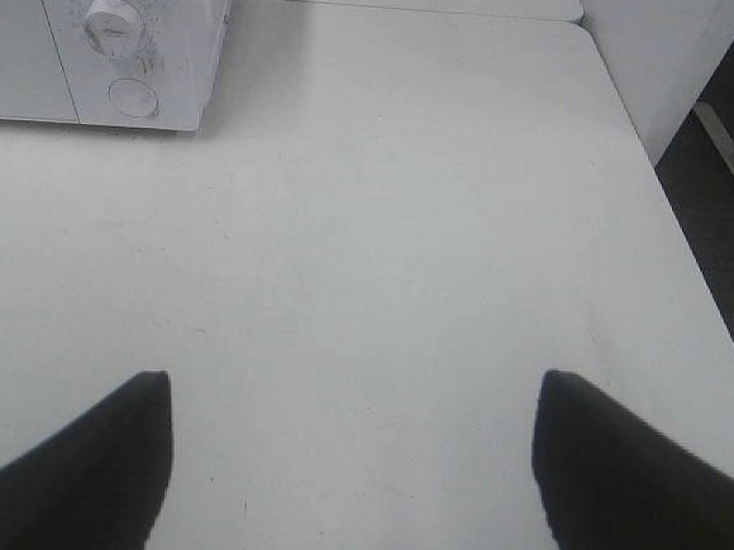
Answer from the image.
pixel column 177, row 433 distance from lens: 37cm
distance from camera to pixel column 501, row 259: 47cm
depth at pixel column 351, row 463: 37cm
